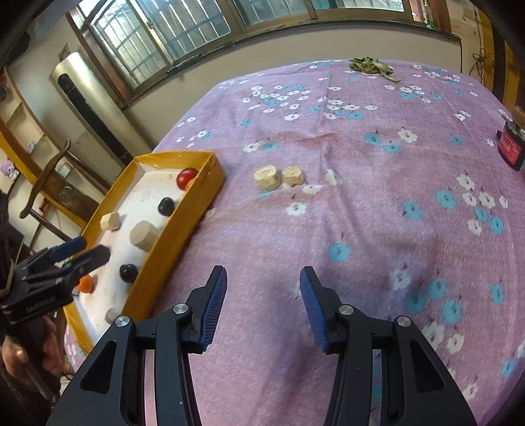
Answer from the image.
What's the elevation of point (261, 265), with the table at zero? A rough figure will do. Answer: 0 centimetres
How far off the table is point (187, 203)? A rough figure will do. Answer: 3 centimetres
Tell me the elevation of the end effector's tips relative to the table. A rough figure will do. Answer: 4 centimetres
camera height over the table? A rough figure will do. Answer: 16 centimetres
